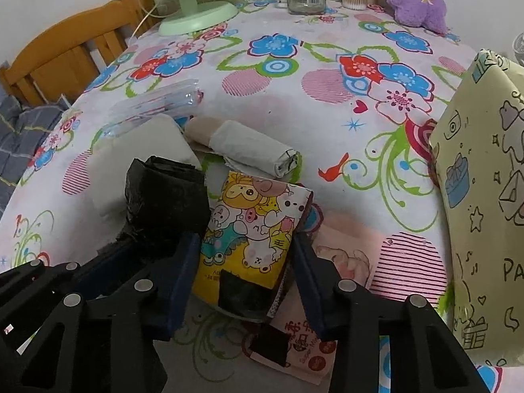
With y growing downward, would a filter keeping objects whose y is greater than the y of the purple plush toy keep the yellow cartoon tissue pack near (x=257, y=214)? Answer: Yes
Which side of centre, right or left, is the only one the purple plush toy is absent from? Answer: Left
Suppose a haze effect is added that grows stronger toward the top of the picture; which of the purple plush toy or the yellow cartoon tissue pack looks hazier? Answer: The purple plush toy
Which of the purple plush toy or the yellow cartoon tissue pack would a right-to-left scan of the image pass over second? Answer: The yellow cartoon tissue pack
